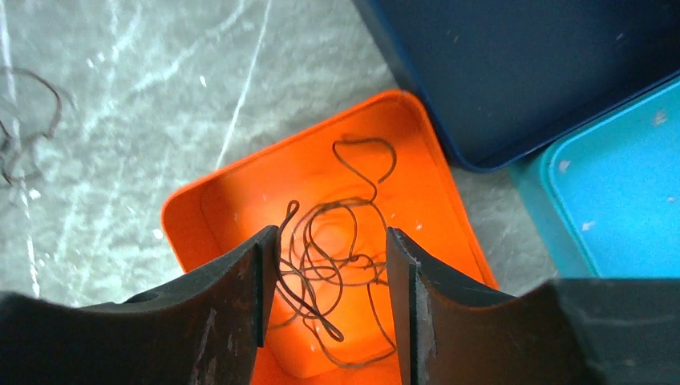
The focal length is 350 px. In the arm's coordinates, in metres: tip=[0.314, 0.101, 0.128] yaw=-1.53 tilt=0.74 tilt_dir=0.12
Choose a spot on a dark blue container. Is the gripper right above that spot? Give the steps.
Dark blue container: at (518, 67)
Going straight down, the gripper lands at: (351, 194)
Error right in the picture ≈ 0.120 m
Error up in the picture ≈ 0.093 m
Picture right, in the arm's axes = (cos(yaw), sin(yaw)) = (cos(-1.53), sin(-1.53)) = (0.041, -0.999)
Picture up, in the arm's axes = (-sin(yaw), cos(yaw)) = (0.999, 0.041)
Move = error right × picture right + error up × picture up = 0.120 × (0.041, -0.999) + 0.093 × (0.999, 0.041) = (0.098, -0.116) m
Goal = tip + move = (0.314, 0.101) + (0.098, -0.116) = (0.412, -0.015) m
Length of the move = √(0.098² + (-0.116)²) = 0.152 m
Lined up (within 0.02 m)? 0.152 ≥ 0.02, so no
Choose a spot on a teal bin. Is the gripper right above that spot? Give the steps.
Teal bin: at (598, 186)
Going straight down, the gripper lands at: (351, 194)
Error right in the picture ≈ 0.184 m
Error up in the picture ≈ 0.007 m
Picture right, in the arm's axes = (cos(yaw), sin(yaw)) = (cos(-1.53), sin(-1.53)) = (0.041, -0.999)
Picture up, in the arm's axes = (-sin(yaw), cos(yaw)) = (0.999, 0.041)
Move = error right × picture right + error up × picture up = 0.184 × (0.041, -0.999) + 0.007 × (0.999, 0.041) = (0.015, -0.184) m
Goal = tip + move = (0.314, 0.101) + (0.015, -0.184) = (0.329, -0.083) m
Length of the move = √(0.015² + (-0.184)²) = 0.185 m
Lined up (within 0.02 m)? 0.185 ≥ 0.02, so no
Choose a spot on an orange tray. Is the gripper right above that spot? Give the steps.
Orange tray: at (218, 210)
Going straight down, the gripper lands at: (351, 194)
Error right in the picture ≈ -0.108 m
Error up in the picture ≈ -0.014 m
Picture right, in the arm's axes = (cos(yaw), sin(yaw)) = (cos(-1.53), sin(-1.53)) = (0.041, -0.999)
Picture up, in the arm's axes = (-sin(yaw), cos(yaw)) = (0.999, 0.041)
Move = error right × picture right + error up × picture up = -0.108 × (0.041, -0.999) + (-0.014) × (0.999, 0.041) = (-0.018, 0.107) m
Goal = tip + move = (0.314, 0.101) + (-0.018, 0.107) = (0.296, 0.208) m
Length of the move = √((-0.018)² + 0.107²) = 0.109 m
Lined up (within 0.02 m)? 0.109 ≥ 0.02, so no
